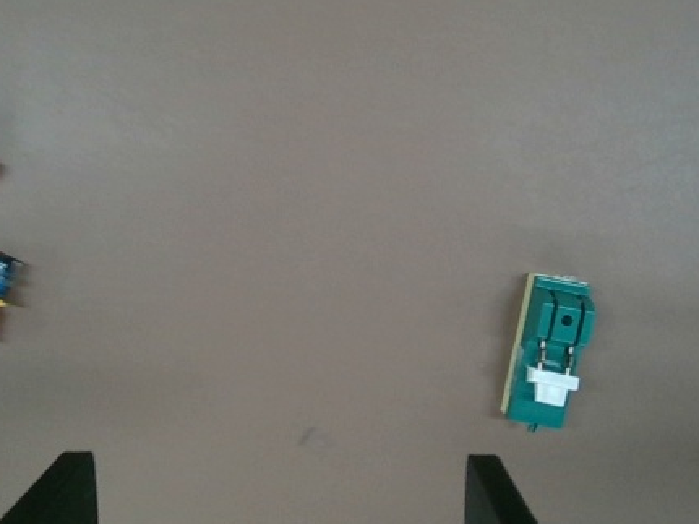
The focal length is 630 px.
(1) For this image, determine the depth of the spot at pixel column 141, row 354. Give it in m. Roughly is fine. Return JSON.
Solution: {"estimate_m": 0.53}
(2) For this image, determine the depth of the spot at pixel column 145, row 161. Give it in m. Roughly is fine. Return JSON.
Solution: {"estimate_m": 0.52}
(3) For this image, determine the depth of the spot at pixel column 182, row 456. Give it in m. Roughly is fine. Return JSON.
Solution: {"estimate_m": 0.54}
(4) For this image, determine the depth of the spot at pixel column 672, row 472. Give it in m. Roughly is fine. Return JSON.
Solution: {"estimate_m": 0.55}
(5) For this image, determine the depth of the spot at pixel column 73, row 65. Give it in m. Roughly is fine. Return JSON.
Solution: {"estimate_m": 0.51}
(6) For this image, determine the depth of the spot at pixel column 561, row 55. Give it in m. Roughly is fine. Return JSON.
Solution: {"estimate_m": 0.52}
